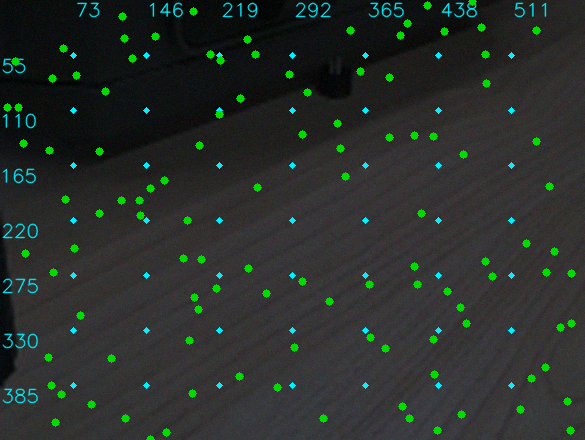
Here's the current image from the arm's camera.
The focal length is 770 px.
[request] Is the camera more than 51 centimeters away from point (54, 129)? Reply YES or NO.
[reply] NO
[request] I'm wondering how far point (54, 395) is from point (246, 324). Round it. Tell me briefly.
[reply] Just about 6 centimeters.
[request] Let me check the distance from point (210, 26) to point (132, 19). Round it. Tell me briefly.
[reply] roughly 3 centimeters
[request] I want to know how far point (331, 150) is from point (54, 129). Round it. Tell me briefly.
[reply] Roughly 12 centimeters.
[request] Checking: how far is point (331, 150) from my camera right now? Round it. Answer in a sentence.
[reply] The camera is 33 centimeters from point (331, 150).
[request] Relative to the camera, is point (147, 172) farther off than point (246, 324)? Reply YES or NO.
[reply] YES
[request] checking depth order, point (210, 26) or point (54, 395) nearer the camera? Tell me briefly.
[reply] Looks like point (54, 395).
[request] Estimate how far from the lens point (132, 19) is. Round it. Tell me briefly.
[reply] 26 centimeters or so.
